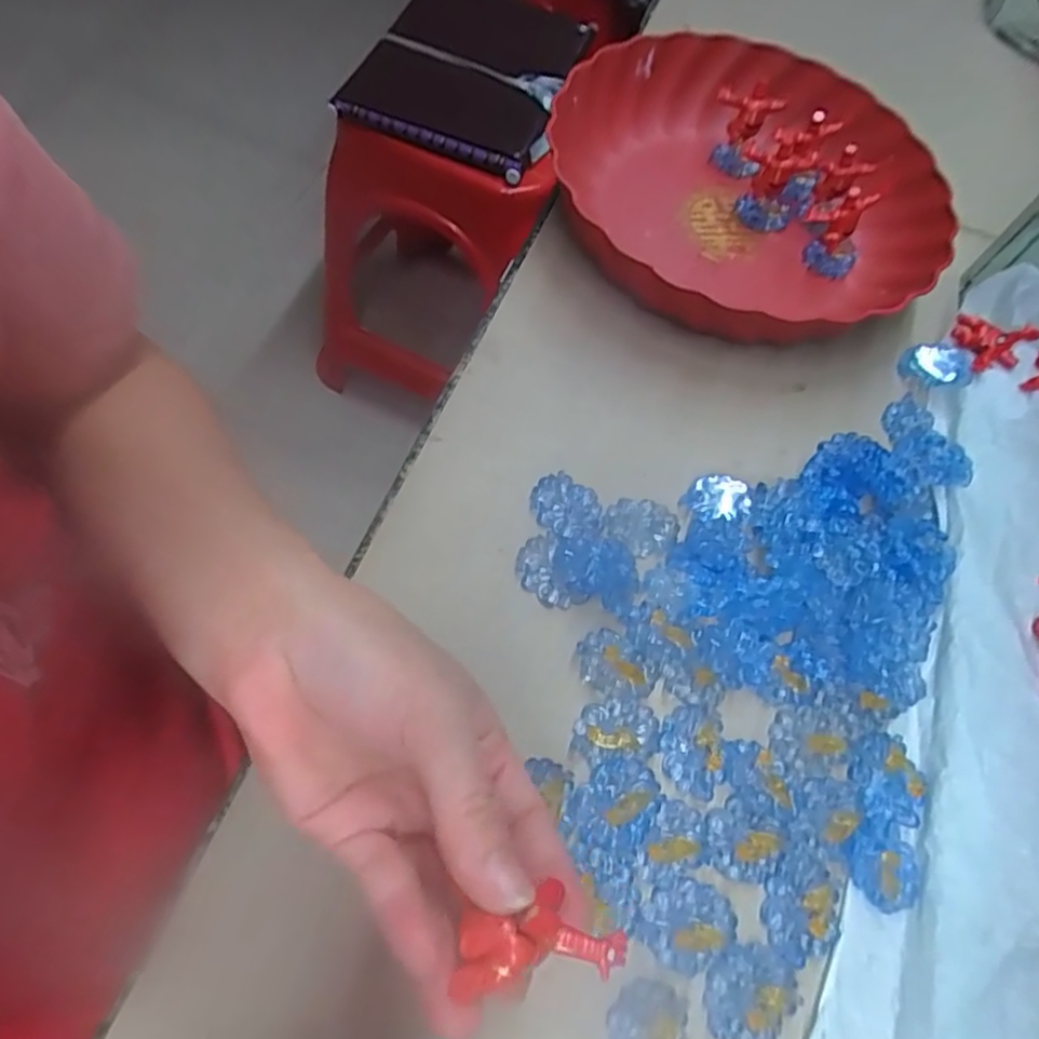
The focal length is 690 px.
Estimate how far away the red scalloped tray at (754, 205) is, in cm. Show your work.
Edges: (562, 187), (950, 187)
True size ≈ 24.4 cm
Size in pixels = 950 - 562 = 388 px
Depth = focal length · true size / size in pixels = 690 · 24.4 / 388 = 43.4 cm
